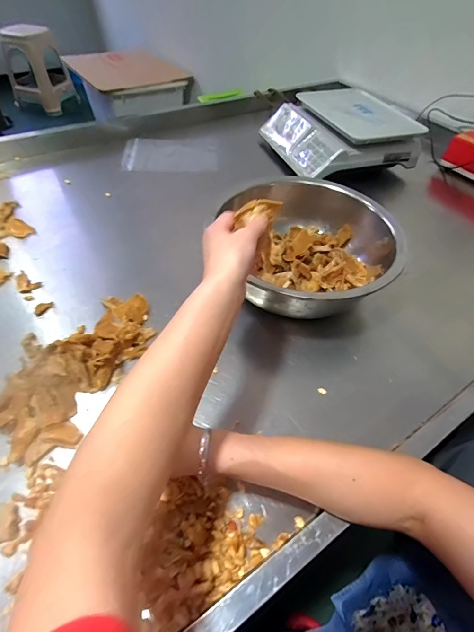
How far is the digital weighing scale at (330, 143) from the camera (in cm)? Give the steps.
Edge pixels: (262, 139), (423, 125)
Physical size ~ 45.7 cm
Apparent size = sqrt((423 - 262)**2 + (139 - 125)**2) = 162 px
Focal length ~ 330 px
Depth = focal length * physical size / apparent size = 330 * 45.7 / 162 = 93.1 cm
